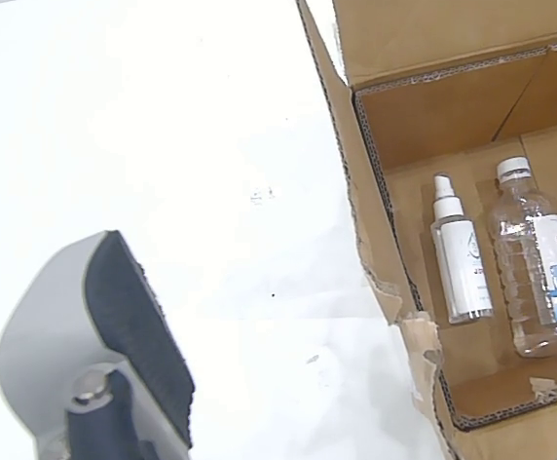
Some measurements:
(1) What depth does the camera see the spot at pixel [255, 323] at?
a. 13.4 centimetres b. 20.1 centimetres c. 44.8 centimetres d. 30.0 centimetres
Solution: c. 44.8 centimetres
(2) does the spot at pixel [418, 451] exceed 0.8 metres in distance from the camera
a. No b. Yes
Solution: a. No
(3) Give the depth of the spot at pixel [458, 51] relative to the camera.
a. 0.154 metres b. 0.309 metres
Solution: b. 0.309 metres
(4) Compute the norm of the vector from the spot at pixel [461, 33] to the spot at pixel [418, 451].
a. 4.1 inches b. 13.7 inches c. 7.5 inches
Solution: b. 13.7 inches
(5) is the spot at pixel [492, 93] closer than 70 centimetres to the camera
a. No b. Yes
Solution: b. Yes
